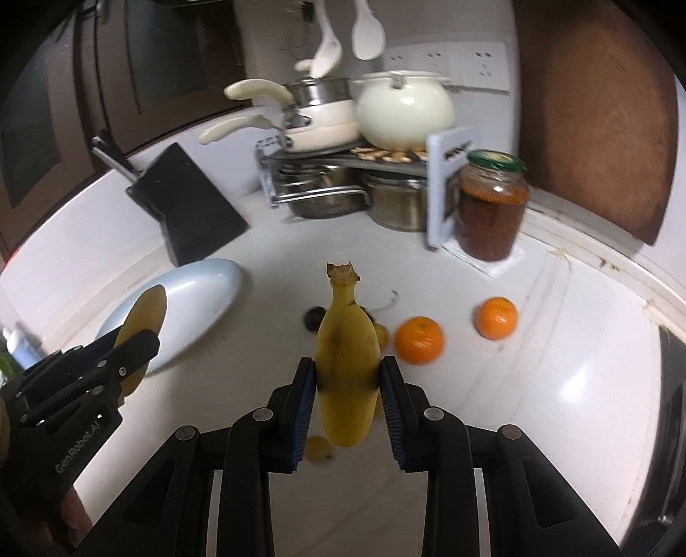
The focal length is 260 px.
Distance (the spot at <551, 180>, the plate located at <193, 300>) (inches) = 23
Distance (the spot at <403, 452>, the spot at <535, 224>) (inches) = 18
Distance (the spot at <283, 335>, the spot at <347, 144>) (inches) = 13
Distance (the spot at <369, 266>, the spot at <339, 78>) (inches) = 14
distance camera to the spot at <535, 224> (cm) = 36
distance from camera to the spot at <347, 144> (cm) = 41
